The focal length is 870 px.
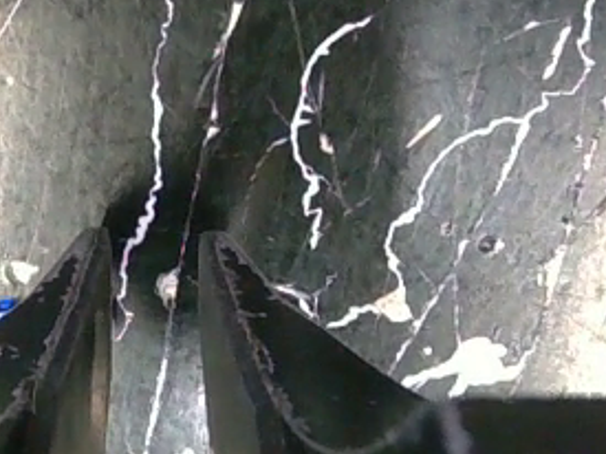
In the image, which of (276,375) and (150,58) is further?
(150,58)

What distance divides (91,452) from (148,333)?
0.099ft

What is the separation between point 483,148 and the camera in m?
0.150

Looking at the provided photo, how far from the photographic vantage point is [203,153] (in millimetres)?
148

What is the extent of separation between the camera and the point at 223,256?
128mm

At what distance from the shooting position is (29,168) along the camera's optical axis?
147 mm

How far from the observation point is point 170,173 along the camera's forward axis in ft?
0.487

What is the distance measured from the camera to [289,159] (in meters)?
0.149

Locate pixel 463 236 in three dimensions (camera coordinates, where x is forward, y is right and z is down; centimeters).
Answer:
(15.5, 2.7, 0.1)

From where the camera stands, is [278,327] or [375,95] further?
[375,95]

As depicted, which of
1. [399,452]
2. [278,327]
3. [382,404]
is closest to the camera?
[399,452]

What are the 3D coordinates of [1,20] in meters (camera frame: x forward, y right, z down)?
(0.138, -0.051, -0.035)

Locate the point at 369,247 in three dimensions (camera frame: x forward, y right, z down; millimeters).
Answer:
(155, 11, 3)

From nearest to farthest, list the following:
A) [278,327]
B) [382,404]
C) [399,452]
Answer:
[399,452] < [382,404] < [278,327]

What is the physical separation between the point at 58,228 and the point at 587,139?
0.091m

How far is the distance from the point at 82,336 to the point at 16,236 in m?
0.041

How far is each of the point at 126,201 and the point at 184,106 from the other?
2.0 cm

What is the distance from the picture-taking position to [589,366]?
0.164 meters

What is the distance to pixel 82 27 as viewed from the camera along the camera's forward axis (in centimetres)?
14.0

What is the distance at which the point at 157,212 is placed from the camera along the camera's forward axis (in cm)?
15.1

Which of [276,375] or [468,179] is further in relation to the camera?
[468,179]

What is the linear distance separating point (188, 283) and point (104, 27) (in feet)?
0.156

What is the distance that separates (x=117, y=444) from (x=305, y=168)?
0.210 ft
